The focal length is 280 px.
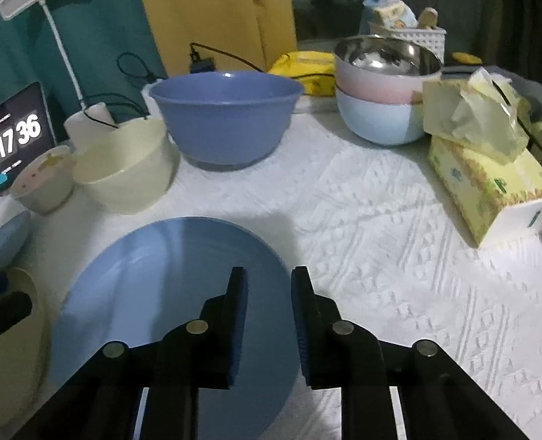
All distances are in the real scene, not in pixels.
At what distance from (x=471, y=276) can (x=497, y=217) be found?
0.159 feet

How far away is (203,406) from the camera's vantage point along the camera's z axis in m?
0.138

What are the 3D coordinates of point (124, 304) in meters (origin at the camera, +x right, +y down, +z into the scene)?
(-0.115, 0.069, 0.191)

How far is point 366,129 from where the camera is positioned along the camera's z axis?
26.0 cm

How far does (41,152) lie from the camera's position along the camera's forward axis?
379 mm

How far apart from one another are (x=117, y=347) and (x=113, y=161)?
301 millimetres

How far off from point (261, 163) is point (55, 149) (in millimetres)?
337

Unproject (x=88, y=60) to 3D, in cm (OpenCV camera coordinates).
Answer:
(-31.8, -27.0, 34.4)

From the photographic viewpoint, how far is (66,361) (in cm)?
14.5

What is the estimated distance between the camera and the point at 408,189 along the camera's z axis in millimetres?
236

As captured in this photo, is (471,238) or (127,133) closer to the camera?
(471,238)

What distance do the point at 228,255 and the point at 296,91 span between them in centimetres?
18.1

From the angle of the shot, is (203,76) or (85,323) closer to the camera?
(85,323)

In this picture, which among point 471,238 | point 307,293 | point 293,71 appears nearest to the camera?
point 307,293

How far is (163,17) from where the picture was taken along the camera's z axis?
0.312m

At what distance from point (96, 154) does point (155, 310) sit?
0.215 meters

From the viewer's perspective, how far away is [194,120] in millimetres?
221

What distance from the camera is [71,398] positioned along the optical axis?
4.6 cm

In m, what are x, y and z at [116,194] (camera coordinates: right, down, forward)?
(-0.149, -0.023, 0.238)

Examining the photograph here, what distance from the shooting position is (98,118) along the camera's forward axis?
38.1 centimetres

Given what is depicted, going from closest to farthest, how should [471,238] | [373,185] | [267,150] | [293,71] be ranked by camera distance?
1. [471,238]
2. [373,185]
3. [267,150]
4. [293,71]

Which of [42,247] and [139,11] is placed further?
[139,11]

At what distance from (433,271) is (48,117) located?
61.6cm
